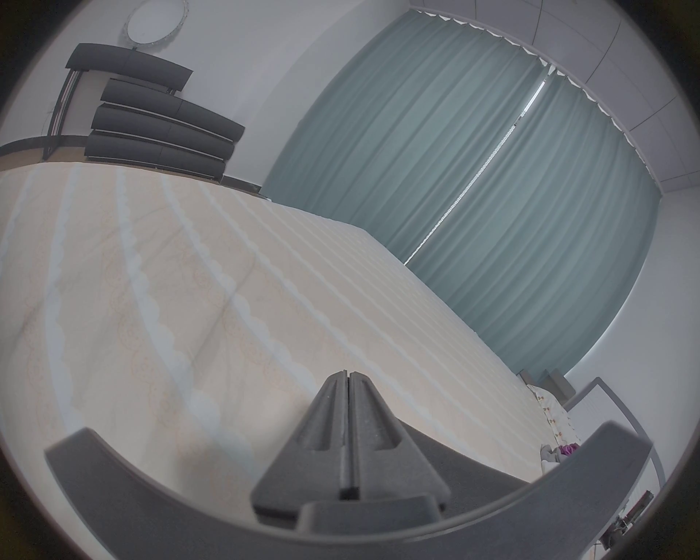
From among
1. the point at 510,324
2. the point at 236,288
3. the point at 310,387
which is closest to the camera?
the point at 310,387

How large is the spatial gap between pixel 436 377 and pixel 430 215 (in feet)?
3.983

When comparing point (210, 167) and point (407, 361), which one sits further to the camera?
point (210, 167)

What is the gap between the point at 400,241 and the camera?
133.8cm

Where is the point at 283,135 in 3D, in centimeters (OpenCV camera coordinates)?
(-65.2, -142.0, 152.1)

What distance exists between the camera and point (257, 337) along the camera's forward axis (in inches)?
5.80

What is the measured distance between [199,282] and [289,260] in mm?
148

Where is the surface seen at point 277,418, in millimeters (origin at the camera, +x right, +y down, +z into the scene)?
(-49, 93, 104)

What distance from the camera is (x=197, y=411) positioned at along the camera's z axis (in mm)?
76

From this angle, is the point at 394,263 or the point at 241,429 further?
the point at 394,263

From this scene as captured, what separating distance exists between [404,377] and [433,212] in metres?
1.273

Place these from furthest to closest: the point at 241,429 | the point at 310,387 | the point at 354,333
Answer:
the point at 354,333, the point at 310,387, the point at 241,429

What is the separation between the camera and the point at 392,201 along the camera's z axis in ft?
4.349

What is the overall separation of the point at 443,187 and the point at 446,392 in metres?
1.331

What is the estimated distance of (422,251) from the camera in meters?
1.291

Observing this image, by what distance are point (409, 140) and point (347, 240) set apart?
1.172 m

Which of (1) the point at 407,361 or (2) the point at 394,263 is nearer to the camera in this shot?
(1) the point at 407,361

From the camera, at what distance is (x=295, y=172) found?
163.8 cm

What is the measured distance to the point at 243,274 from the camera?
194 millimetres

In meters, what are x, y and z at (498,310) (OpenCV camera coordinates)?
(1.070, 0.217, 1.136)

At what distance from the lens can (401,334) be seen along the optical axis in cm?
32.3

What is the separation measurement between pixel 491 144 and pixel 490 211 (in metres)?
0.512

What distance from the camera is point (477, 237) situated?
44.54 inches
